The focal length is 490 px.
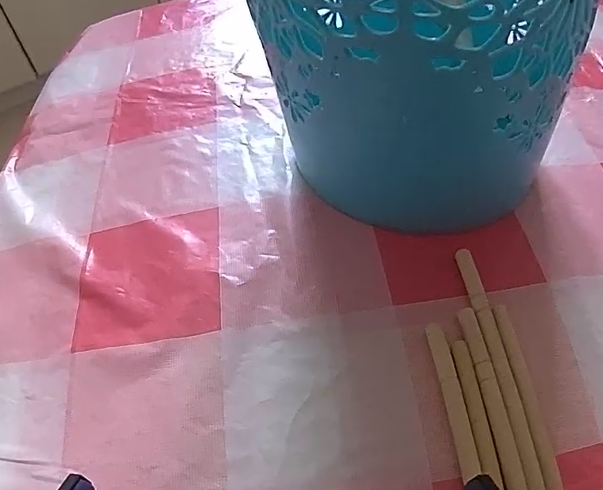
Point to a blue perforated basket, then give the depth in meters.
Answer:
(426, 31), 0.104 meters

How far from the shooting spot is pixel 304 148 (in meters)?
0.17

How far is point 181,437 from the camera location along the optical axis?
0.13 m

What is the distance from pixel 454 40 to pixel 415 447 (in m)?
0.10

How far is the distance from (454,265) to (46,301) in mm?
150

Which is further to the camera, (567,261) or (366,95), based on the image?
(567,261)

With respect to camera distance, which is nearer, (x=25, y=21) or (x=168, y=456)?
(x=168, y=456)

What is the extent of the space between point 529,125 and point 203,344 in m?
0.12

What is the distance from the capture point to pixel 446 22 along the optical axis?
0.330 feet

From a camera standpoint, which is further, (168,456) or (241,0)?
(241,0)

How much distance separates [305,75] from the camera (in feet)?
0.45

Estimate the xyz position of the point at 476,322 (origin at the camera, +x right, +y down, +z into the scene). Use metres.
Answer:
(0.055, 0.023, 0.145)

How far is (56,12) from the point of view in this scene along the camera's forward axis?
3.199ft

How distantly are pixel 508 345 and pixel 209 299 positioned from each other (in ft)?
0.32

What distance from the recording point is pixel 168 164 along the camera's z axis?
20.9 cm

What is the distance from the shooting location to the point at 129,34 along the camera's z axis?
30.3cm

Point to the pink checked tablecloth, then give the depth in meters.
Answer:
(199, 309), 0.159 meters

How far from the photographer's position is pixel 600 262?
0.15 metres

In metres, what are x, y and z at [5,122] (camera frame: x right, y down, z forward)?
(-0.780, -0.371, 1.126)
